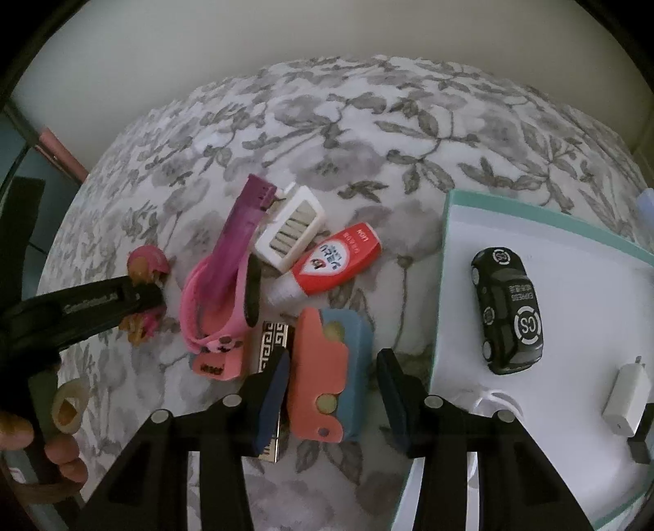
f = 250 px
If you cropped inward from the left edge of this photo, which would be cut off first, the red tube or the pink block at column 215, row 366?
=> The pink block.
If y coordinates were measured upward from the bottom edge of the photo, which of the pink block at column 215, row 366 or the red tube would have the smaller y?
=> The pink block.
Which sideways nudge to the red tube is the risky one with the pink block at column 215, row 366 nearby, left or right from the camera's view?
=> Left.
Cropping away the half of the image without the black toy car, which half would be kept, right or left?
=> Right.
